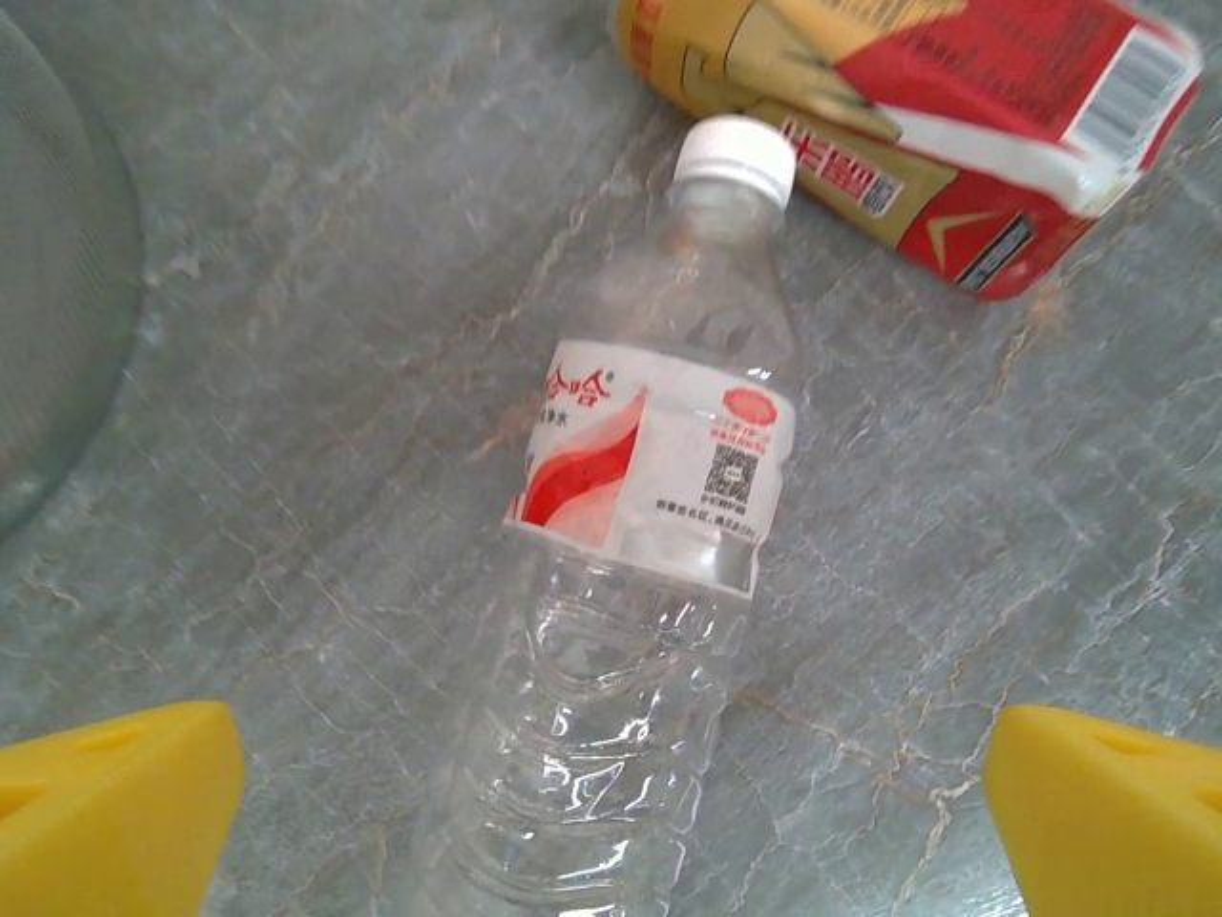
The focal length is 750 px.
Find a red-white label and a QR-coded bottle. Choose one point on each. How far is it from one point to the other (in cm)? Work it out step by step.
Red-white label: pixel (655, 453), depth: about 16.5 cm
QR-coded bottle: pixel (566, 788), depth: about 15.7 cm
Difference in the image plane: about 7.3 cm
Depth difference = 16.5 - 15.7 = 0.8 cm
Distance = sqrt(difference in the image plane^2 + depth difference^2) = sqrt(7.3^2 + 0.8^2) = 7.3 cm
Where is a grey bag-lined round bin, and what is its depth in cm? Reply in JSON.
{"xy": [69, 220], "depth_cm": 21.6}
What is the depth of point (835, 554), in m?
0.221
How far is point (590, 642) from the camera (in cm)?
16.0
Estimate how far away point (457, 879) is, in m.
0.156
